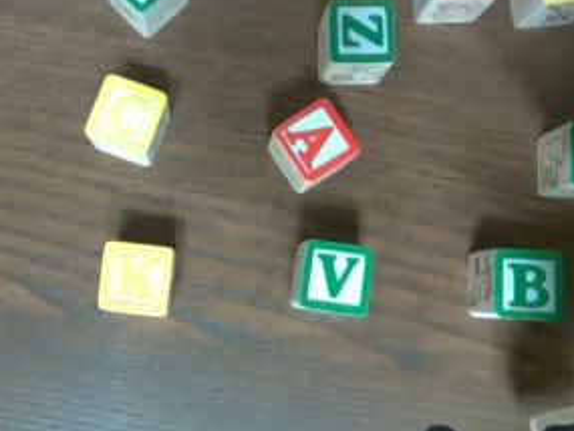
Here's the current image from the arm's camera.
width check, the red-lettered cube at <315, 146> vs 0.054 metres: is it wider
no

